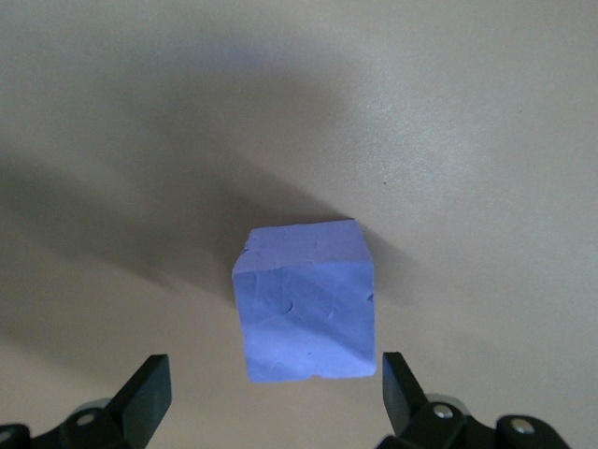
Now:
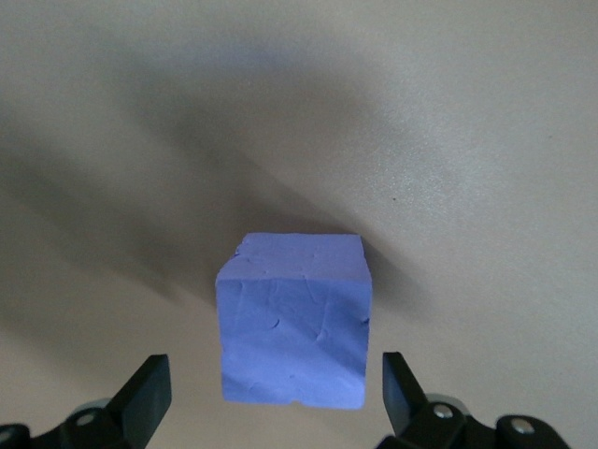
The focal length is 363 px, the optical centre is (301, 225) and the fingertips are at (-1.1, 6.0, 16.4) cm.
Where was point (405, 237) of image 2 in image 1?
[398, 216]
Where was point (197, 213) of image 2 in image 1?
[201, 214]
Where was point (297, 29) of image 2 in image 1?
[279, 35]
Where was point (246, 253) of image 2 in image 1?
[255, 248]
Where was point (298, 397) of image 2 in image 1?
[317, 371]
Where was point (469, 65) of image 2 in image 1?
[441, 52]
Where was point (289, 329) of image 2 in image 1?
[303, 311]
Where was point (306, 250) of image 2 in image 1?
[309, 238]
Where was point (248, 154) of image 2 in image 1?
[244, 154]
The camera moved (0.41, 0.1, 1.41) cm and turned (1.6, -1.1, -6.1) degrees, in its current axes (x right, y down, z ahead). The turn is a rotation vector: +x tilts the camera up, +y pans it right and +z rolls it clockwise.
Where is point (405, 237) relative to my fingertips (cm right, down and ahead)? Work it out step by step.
Match in image 1: (398, 216)
Lens distortion: small
Corrected for the turn = (398, 216) rotated by (-1.6, 1.1, 6.1) degrees = (405, 237)
Disparity in x = 405 - 405 = 0 px, too small to triangulate
Depth ≈ 18.6 cm
Right of the camera = (x - centre x) · depth / focal length = (405 - 301) · 18.6 / 363 = 5.3 cm
Down from the camera = (y - centre y) · depth / focal length = (237 - 225) · 18.6 / 363 = 0.6 cm
Offset = (right, down, depth) - fingertips = (5.3, 0.6, 18.6) - (-1.1, 6.0, 16.4) = (6.4, -5.4, 2.2) cm
Would the fingertips close on that exact spot? no
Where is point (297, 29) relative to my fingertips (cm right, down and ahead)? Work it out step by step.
Match in image 1: (279, 35)
Lens distortion: small
Corrected for the turn = (279, 35) rotated by (-1.6, 1.1, 6.1) degrees = (306, 47)
Disparity in y = 47 - 29 = 18 px
Pixels from centre = 47 - 225 = -178 px
Depth = (focal length · move down - pixels from centre · move ahead) / disparity = (363 · 0.1 - (-178) · 1.41) / 18 = (36.3 - (-250.98)) / 18 = 287.28 / 18 = 16.0 cm
Right of the camera = (x - centre x) · depth / focal length = (297 - 301) · 16.0 / 363 = -0.2 cm
Down from the camera = (y - centre y) · depth / focal length = (29 - 225) · 16.0 / 363 = -8.6 cm
Offset = (right, down, depth) - fingertips = (-0.2, -8.6, 16.0) - (-1.1, 6.0, 16.4) = (0.9, -14.6, -0.4) cm
Would the fingertips close on that exact spot? no
